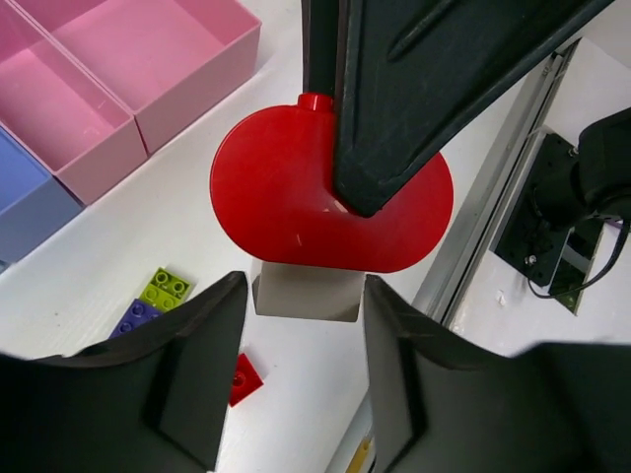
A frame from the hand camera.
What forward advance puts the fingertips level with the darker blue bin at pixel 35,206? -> 4.7 inches
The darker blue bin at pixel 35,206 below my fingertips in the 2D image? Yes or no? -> No
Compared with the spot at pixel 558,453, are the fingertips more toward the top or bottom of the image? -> Top
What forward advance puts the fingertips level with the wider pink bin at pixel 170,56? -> 12.6 inches
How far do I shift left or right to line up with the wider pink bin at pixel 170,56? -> Left: 5.9 inches
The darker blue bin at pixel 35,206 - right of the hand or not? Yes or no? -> No
